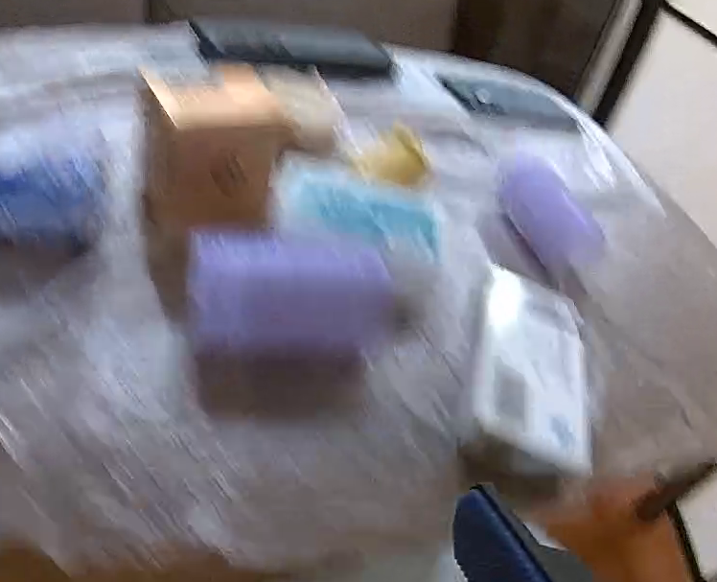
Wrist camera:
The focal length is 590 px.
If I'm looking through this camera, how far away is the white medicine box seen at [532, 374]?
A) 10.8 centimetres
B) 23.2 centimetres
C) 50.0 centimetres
B)

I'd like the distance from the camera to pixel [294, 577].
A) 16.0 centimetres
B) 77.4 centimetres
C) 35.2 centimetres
A)

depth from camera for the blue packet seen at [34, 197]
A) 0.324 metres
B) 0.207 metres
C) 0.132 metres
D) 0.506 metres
B)

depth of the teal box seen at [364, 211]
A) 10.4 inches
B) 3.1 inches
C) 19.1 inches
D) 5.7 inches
A)

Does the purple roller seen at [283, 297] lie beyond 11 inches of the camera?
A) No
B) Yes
A)

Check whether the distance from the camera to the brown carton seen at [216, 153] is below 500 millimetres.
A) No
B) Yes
B)

